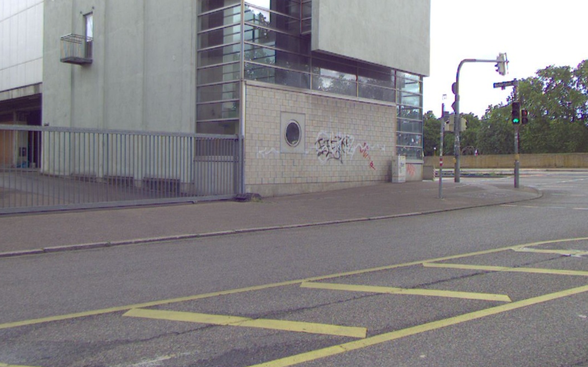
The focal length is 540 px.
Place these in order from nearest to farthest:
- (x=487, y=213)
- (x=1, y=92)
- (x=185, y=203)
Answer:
(x=487, y=213)
(x=185, y=203)
(x=1, y=92)

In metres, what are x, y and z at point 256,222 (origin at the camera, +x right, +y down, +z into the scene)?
(-0.80, 0.79, 11.39)

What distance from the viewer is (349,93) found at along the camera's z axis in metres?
22.0

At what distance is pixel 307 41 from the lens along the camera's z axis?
1849 centimetres

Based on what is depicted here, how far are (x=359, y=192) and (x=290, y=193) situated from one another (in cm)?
230

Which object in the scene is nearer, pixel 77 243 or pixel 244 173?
pixel 77 243

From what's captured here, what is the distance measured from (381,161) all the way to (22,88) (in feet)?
71.7

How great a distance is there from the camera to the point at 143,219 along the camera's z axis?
1155 centimetres

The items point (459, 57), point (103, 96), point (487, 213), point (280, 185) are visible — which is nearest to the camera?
point (487, 213)

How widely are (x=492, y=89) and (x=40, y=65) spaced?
21.1m

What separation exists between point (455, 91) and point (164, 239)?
20.7m

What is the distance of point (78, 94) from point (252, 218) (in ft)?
50.9

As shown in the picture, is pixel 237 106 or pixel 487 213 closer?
pixel 487 213

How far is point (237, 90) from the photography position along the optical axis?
1731 cm

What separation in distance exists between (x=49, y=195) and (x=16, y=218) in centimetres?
488

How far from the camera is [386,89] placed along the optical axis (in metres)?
24.2

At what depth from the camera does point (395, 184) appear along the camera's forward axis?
20.6m

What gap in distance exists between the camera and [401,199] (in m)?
16.5

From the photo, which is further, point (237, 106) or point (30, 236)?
point (237, 106)

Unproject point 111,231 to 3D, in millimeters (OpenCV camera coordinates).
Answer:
(-3407, 868, 9925)

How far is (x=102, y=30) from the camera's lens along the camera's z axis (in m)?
22.4

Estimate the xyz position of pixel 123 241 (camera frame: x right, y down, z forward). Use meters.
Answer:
(-2.99, 0.98, 9.36)

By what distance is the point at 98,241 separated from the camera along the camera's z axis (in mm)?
9108
